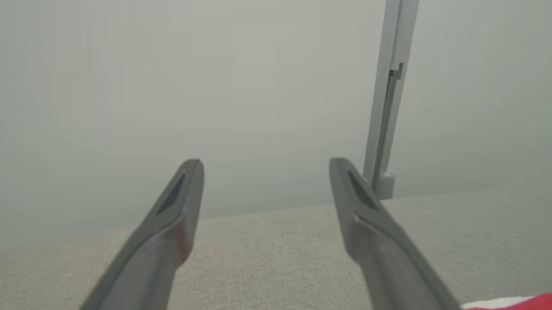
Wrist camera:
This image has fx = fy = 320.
whats closer to the camera point column 529, row 148 or point column 282, row 276
(A) point column 529, row 148
(B) point column 282, row 276

B

Give me the range from the camera to point column 161, row 32.
(A) 20 inches
(B) 13 inches
(C) 9 inches
(D) 31 inches

A

distance from point column 129, row 25 to point column 529, row 148?
(A) 37 inches
(B) 61 inches

A

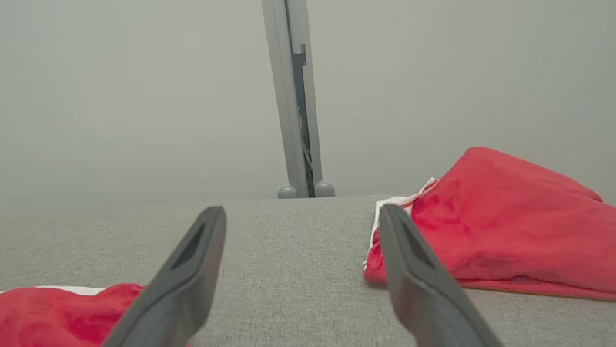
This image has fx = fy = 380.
whats closer to the camera point column 55, row 216 or point column 195, row 55
(A) point column 195, row 55
(B) point column 55, row 216

B

Give me the range from the camera to point column 412, row 171.
(A) 29 inches
(B) 64 inches
(C) 43 inches

A

distance from point column 195, row 55 to point column 592, row 139?
(A) 13 inches
(B) 61 inches
(C) 28 inches
(D) 134 inches

C

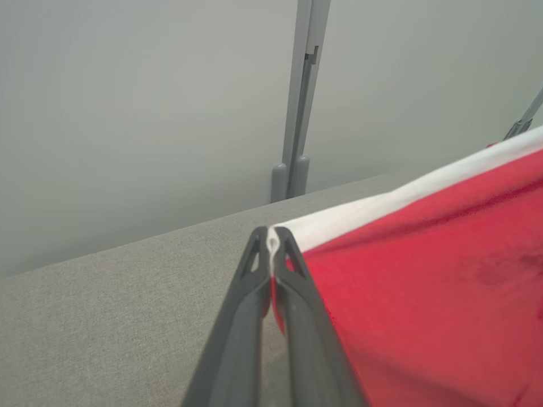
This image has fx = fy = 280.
whats closer to the camera the grey post near column 297, row 112 or point column 266, row 29
(A) the grey post near column 297, row 112
(B) point column 266, row 29

B

Give me the range from the camera to point column 293, row 41.
(A) 11 inches
(B) 38 inches
(C) 20 inches
(D) 6 inches

C

distance from point column 213, row 294 to the grey post near column 297, row 112?
(A) 18 inches
(B) 34 inches

A

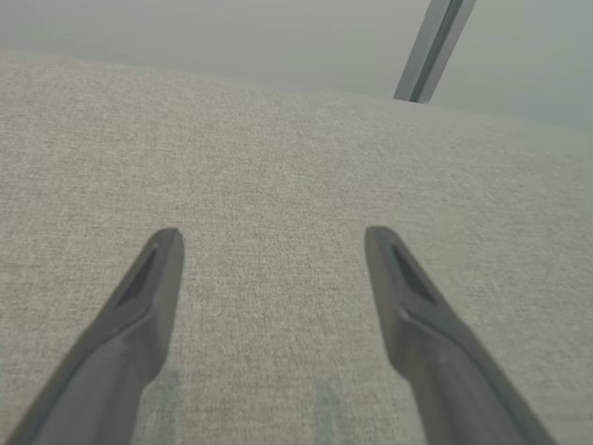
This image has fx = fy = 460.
whats closer to the camera point column 159, row 185 or point column 491, row 401
(A) point column 491, row 401
(B) point column 159, row 185

A

Give me the range from the camera to point column 318, row 185.
(A) 9 inches
(B) 5 inches

A

distance from point column 535, row 435 to point column 134, row 46?
(A) 23 inches
(B) 16 inches

A

